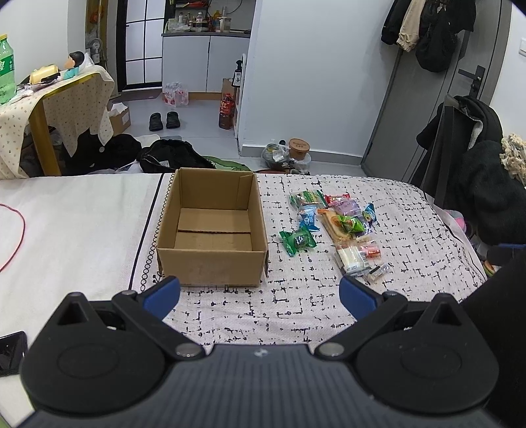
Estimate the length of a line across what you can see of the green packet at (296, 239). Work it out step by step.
Physical size ≈ 5.6 cm
Endpoints: (284, 244), (311, 234)
Apparent size = √((311 - 284)² + (244 - 234)²) = 29 px
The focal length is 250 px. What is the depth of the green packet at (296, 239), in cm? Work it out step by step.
Depth = focal length × physical size / apparent size = 250 × 5.6 / 29 = 48.3 cm
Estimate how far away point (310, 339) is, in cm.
32.9
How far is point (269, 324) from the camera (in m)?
0.33
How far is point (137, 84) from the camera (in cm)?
251.9
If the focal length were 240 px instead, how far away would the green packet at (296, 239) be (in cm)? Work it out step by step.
Depth = focal length × physical size / apparent size = 240 × 5.6 / 29 = 46.3 cm
